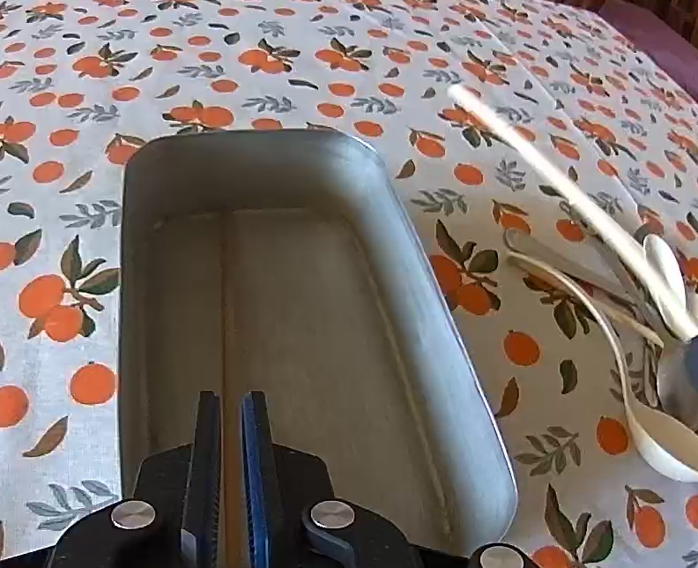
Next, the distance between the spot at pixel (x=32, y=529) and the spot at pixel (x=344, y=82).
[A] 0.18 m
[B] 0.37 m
[B] 0.37 m
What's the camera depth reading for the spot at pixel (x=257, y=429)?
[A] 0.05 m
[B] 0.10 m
[B] 0.10 m
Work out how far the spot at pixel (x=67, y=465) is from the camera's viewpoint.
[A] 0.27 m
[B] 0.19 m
[B] 0.19 m
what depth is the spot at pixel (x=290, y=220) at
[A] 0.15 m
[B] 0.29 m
[B] 0.29 m
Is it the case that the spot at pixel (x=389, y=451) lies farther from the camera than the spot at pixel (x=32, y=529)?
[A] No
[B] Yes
[B] Yes
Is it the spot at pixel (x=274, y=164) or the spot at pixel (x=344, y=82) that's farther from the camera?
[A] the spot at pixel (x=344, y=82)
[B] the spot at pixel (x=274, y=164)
[A] the spot at pixel (x=344, y=82)
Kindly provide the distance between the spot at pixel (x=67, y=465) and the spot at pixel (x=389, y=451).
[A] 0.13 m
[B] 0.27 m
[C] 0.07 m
[A] 0.13 m
